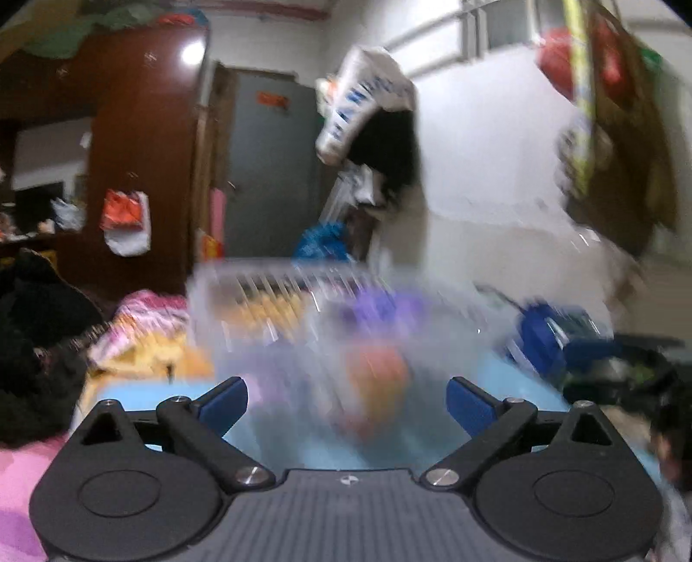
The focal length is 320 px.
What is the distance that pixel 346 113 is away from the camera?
1107 millimetres

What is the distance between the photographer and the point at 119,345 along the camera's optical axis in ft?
2.557

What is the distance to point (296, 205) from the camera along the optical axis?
8.855 feet

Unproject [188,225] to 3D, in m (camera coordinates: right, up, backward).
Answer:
(-1.193, 0.623, -2.172)

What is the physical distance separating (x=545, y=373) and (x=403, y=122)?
1.239 metres

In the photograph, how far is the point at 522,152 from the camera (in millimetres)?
863

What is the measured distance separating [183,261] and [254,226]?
2.274ft

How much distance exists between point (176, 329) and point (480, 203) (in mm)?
1173

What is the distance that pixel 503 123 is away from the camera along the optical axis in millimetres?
908

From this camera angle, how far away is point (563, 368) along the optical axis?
0.626 m

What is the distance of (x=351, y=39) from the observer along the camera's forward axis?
1.842 meters

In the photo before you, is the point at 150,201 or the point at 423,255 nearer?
the point at 423,255

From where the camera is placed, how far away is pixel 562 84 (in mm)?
525

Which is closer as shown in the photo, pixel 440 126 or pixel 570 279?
pixel 570 279

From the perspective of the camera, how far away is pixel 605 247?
0.652 m

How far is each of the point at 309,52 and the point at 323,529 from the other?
11.320 ft

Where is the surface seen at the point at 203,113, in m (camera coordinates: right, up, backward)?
(-1.206, 1.634, -2.165)

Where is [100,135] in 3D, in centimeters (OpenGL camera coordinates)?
(-174.5, 122.0, -154.3)

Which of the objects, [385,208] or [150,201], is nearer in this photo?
[385,208]

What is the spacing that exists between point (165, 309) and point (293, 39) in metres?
2.864

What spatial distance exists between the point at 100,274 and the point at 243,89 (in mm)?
1836

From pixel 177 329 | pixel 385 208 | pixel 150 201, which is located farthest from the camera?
pixel 150 201

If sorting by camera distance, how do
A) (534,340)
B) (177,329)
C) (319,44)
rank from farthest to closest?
(319,44)
(177,329)
(534,340)
